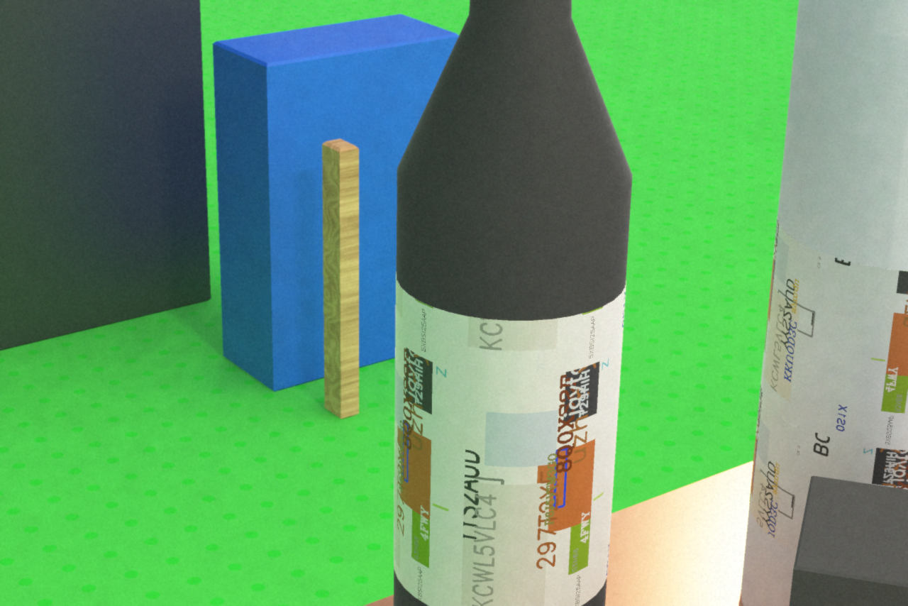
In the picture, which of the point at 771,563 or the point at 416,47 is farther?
the point at 416,47

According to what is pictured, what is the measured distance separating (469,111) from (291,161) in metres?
1.892

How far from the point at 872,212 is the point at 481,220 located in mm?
135

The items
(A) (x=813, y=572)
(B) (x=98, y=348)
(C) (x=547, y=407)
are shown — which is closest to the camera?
(A) (x=813, y=572)

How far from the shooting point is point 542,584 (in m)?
0.578

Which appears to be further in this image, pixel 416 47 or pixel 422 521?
pixel 416 47

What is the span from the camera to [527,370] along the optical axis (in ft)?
1.789

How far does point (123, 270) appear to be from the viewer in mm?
2712

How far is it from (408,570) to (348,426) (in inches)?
72.37

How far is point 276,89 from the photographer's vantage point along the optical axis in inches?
92.49

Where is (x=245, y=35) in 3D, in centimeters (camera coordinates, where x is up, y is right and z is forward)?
(68.8, -53.5, 445.5)

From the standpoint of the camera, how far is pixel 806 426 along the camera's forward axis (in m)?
0.608

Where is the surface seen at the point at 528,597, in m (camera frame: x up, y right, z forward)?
(-0.098, 0.025, 0.578)

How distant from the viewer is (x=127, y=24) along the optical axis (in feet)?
8.459

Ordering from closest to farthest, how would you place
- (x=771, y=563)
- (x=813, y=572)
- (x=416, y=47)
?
(x=813, y=572) → (x=771, y=563) → (x=416, y=47)

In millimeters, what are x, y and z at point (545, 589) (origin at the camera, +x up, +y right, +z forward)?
(-96, 31, 579)

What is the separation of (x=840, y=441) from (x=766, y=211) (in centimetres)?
273.4

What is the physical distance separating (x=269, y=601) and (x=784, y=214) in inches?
58.75

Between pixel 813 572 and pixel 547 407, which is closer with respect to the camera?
pixel 813 572

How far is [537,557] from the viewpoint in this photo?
573 millimetres

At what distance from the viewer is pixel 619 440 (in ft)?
7.883

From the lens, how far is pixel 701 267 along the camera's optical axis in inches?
118.58

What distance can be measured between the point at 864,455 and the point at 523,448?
127 mm
